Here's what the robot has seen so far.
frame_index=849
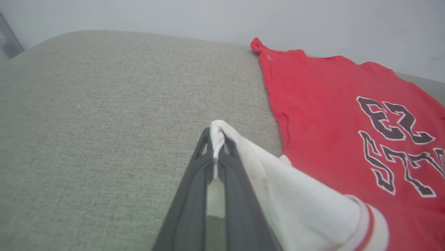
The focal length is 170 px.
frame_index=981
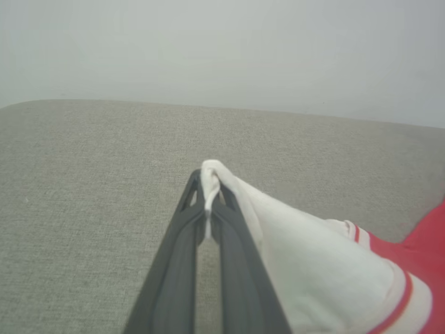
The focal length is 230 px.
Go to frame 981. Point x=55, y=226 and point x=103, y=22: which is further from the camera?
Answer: Point x=103, y=22.
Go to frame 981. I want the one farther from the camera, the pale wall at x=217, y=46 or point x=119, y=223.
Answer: The pale wall at x=217, y=46.
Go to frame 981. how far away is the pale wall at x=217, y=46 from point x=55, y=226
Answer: 0.478 m.
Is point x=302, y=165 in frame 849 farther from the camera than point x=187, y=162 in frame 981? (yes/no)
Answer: No.
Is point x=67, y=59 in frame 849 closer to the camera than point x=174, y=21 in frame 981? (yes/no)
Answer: Yes.
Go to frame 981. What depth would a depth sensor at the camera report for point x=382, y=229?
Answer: 0.224 m.
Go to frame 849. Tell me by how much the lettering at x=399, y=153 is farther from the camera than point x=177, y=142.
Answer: 0.025 m.
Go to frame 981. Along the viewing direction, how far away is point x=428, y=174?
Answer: 0.308 m.
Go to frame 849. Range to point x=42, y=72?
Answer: 0.224 m.
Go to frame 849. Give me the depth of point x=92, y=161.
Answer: 0.144 m.
